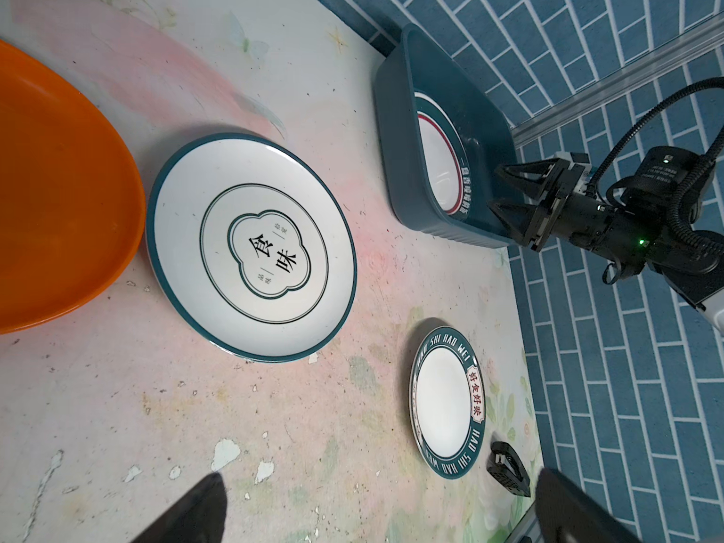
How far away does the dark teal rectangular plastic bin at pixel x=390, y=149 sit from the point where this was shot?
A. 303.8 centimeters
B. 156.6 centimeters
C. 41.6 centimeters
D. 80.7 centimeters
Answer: C
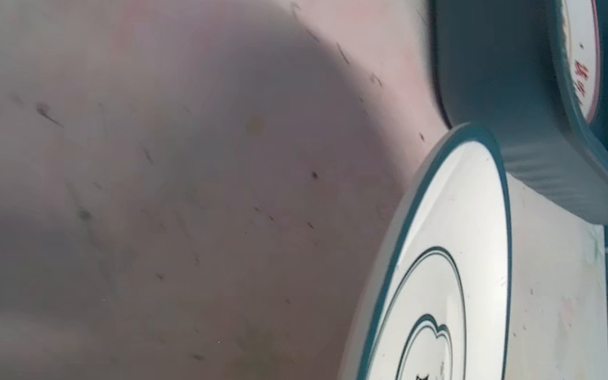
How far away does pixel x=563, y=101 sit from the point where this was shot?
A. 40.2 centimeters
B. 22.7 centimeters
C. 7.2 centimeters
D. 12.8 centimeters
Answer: B
